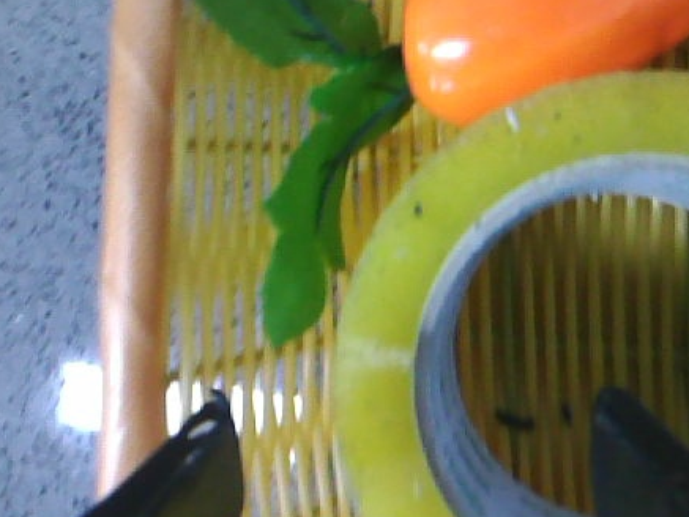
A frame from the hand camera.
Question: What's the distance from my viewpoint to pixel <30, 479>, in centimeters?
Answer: 23.7 cm.

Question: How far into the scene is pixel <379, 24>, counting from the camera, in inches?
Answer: The depth is 7.7 in.

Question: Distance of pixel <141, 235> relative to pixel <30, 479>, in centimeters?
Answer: About 11.8 cm, straight-line.

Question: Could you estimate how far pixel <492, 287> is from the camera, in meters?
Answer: Its depth is about 0.193 m.

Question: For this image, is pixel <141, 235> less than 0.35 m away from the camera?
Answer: Yes.

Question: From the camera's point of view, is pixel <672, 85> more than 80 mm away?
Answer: Yes.

